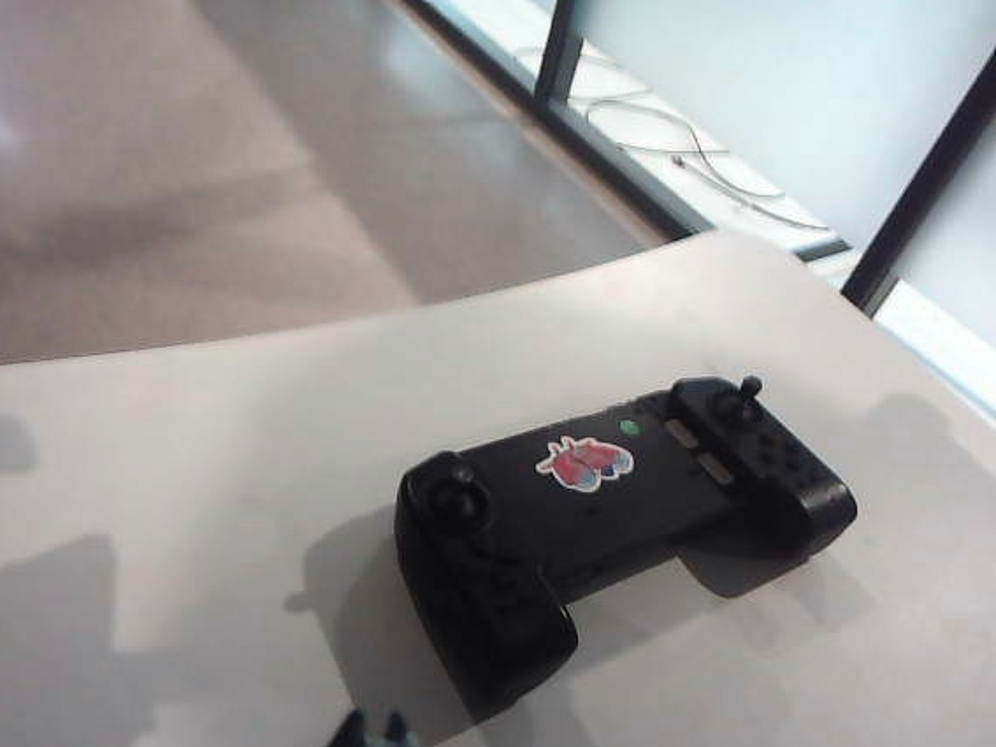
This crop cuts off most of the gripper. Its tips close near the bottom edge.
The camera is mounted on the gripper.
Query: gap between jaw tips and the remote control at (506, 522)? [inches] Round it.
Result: It measures 10 inches.
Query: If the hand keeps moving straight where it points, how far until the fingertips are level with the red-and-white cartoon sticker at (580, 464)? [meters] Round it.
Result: 0.26 meters forward.
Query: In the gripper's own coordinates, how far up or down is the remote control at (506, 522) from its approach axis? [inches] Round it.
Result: Move 5 inches down.
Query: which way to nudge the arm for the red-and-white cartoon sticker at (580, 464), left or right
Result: I'd say right.
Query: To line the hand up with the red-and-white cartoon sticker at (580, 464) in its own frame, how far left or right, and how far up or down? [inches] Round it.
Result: It's 3 inches right and 5 inches down.
